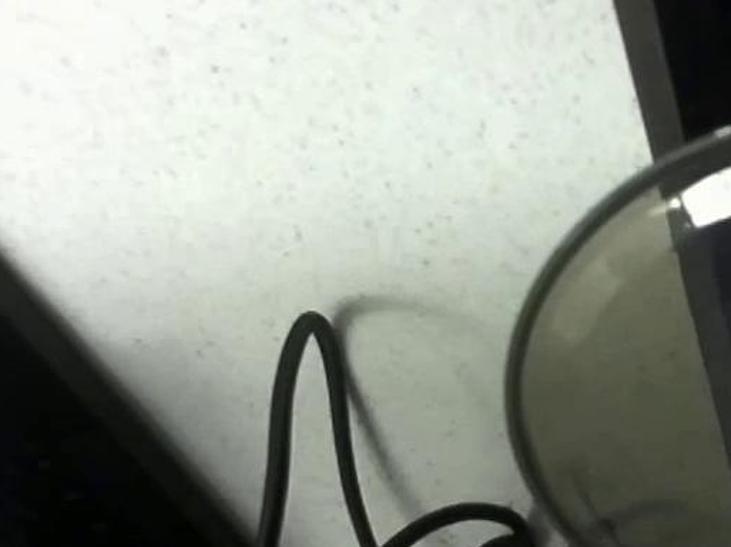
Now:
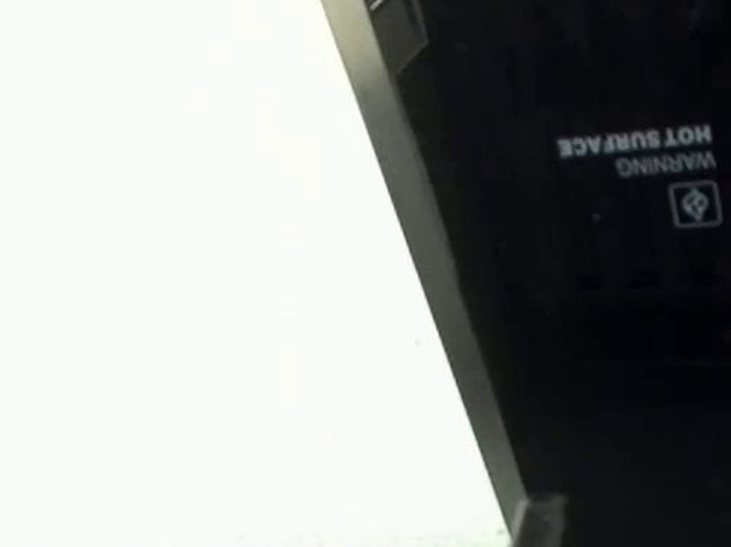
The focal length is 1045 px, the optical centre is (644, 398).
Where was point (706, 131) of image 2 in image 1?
out of view
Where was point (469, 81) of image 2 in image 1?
out of view
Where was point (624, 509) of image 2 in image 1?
out of view
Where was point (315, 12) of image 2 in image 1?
out of view
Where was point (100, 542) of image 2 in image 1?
[222, 244]
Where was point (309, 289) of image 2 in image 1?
out of view
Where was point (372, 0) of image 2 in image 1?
out of view
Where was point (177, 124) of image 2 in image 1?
out of view
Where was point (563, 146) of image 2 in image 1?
out of view
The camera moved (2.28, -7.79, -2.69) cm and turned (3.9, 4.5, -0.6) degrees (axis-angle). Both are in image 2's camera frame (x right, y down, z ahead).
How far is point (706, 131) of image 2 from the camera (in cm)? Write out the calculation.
Match in image 1: out of view, so can't triangulate
Depth ~ 22.4 cm
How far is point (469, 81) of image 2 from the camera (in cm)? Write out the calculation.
Match in image 1: out of view, so can't triangulate
Depth ~ 22.6 cm
